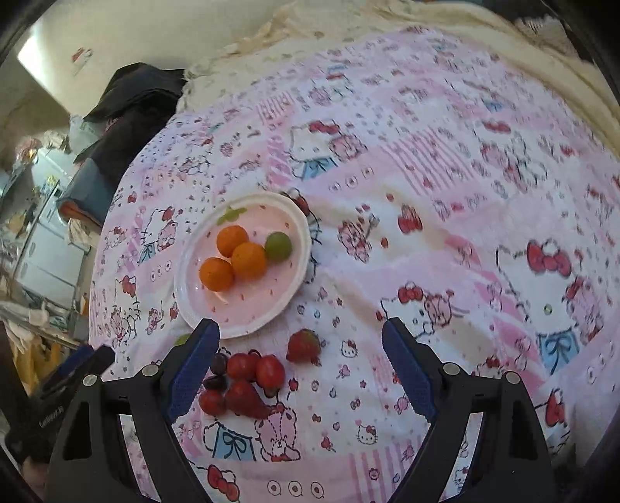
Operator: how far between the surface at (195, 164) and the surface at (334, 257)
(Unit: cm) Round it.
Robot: Close to 38 cm.
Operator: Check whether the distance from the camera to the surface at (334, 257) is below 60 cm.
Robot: yes
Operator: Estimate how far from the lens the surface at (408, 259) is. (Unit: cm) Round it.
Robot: Around 21 cm.
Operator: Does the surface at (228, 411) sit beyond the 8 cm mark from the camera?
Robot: yes
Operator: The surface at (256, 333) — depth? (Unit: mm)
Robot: The depth is 245 mm.
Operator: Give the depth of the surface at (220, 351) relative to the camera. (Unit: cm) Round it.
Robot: It's about 25 cm away.
